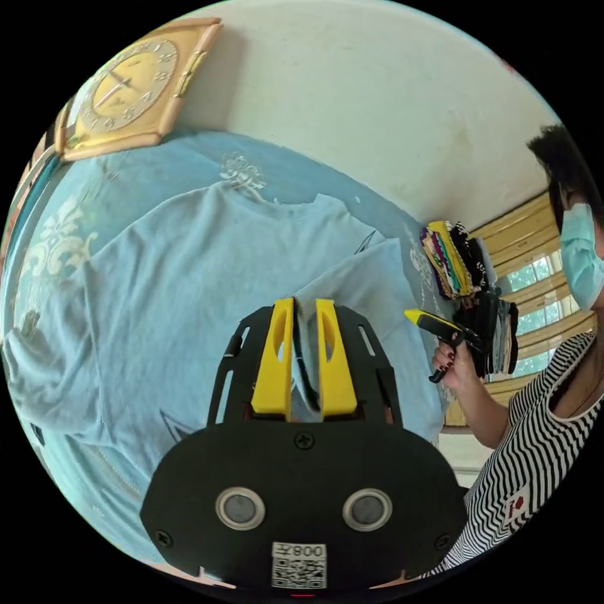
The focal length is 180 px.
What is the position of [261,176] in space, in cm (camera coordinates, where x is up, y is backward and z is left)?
(33.0, -36.7, 10.8)

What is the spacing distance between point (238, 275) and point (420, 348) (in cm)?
58.9

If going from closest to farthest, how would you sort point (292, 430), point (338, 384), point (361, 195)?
1. point (292, 430)
2. point (338, 384)
3. point (361, 195)

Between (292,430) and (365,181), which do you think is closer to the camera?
(292,430)

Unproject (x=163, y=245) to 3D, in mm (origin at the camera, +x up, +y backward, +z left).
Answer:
(101, -226, 231)

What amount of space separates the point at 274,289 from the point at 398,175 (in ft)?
2.938

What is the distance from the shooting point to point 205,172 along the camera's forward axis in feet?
0.954

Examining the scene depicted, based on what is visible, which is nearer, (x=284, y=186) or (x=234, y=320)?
(x=234, y=320)

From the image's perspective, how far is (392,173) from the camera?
0.649 meters

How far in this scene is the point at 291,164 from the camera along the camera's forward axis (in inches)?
17.35

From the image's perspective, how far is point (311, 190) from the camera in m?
0.443

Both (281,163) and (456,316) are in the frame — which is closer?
(281,163)

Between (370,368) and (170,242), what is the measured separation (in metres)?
0.328

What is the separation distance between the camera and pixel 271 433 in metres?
0.048

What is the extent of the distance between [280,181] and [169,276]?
14.23 inches

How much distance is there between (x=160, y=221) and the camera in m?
0.228

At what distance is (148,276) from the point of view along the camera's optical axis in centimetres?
20.5

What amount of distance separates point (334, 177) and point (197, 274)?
583 mm

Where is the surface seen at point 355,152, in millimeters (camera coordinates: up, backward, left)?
(629, -535, -209)

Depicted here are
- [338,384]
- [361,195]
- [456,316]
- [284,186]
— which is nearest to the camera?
[338,384]

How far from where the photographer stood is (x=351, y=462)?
0.131ft

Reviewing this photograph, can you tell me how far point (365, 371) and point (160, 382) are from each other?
0.806ft

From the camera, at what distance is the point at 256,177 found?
0.357 metres
